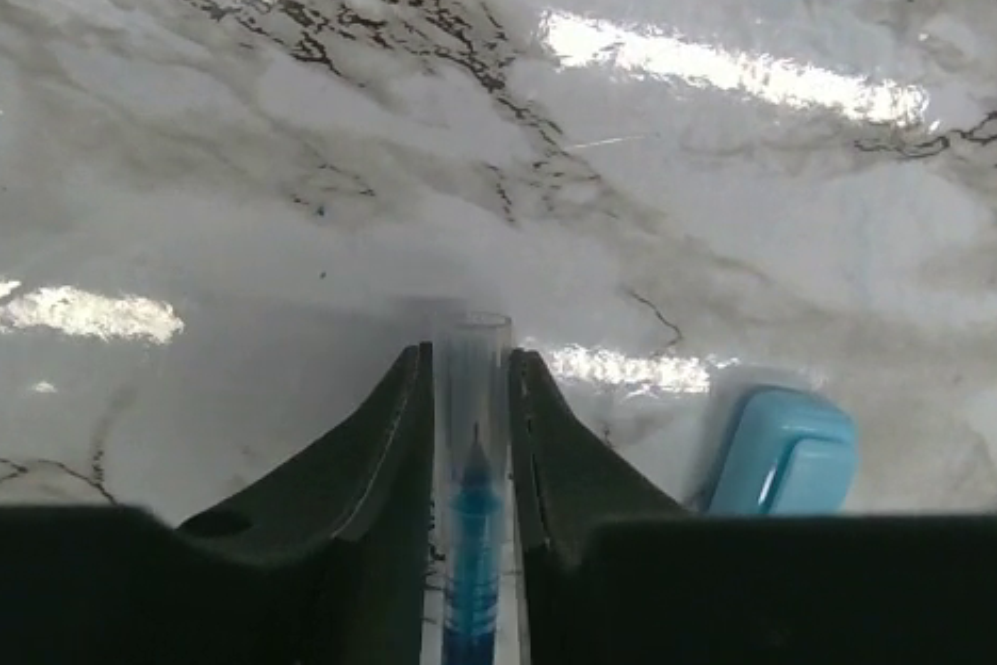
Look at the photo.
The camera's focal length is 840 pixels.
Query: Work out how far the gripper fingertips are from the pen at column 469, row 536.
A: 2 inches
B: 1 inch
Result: B
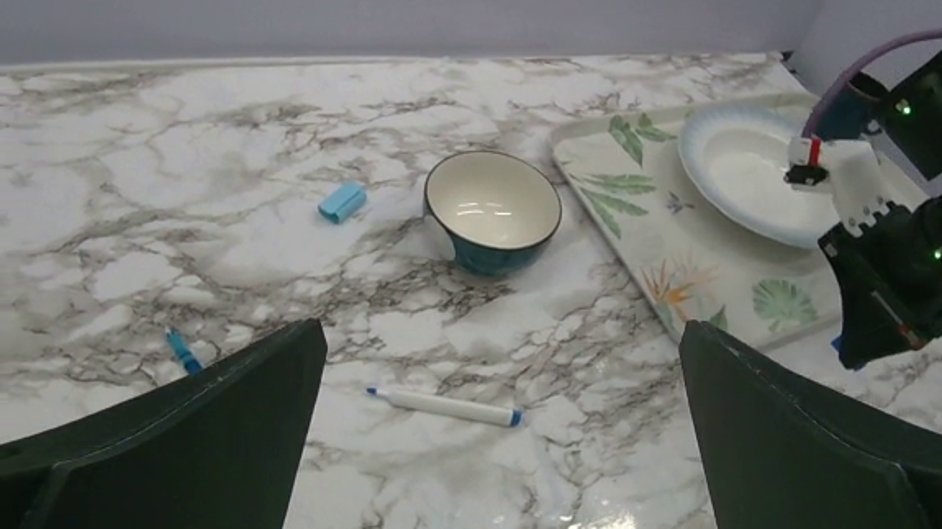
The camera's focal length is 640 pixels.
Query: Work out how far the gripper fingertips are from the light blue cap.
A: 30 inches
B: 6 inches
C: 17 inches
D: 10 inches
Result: C
